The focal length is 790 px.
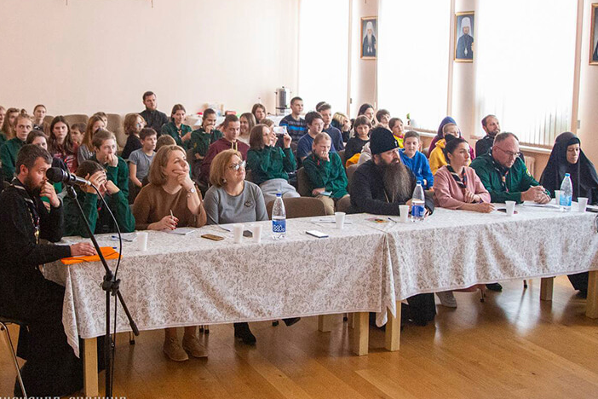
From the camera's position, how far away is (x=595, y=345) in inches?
195

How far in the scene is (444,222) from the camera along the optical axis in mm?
5032

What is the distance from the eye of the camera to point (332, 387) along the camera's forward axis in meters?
4.30

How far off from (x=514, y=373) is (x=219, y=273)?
1.77m

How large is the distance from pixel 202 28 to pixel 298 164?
565 cm

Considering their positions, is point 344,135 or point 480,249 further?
point 344,135

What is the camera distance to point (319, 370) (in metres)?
4.54

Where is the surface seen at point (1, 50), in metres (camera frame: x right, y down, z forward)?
(-4.47, -2.23, 11.97)

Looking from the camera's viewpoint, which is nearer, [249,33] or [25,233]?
[25,233]

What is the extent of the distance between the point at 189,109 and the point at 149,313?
9.43 m

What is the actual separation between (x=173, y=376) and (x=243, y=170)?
4.55ft

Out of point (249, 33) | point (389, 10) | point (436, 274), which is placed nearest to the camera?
point (436, 274)

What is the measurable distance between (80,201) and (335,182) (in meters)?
3.01

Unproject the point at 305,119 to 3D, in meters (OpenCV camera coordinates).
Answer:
(0.07, -0.88, 8.75)

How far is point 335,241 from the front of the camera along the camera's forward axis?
4.59 meters

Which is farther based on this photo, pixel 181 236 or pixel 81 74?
pixel 81 74

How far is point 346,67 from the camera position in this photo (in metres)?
12.8

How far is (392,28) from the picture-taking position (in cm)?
1157

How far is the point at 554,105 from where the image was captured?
879 centimetres

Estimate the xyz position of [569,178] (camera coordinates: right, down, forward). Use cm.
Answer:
(195, -15, 564)

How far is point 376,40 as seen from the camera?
1190 centimetres

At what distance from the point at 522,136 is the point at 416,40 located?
2521 millimetres

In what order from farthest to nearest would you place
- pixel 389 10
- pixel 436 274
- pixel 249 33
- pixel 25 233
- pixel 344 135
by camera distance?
pixel 249 33
pixel 389 10
pixel 344 135
pixel 436 274
pixel 25 233
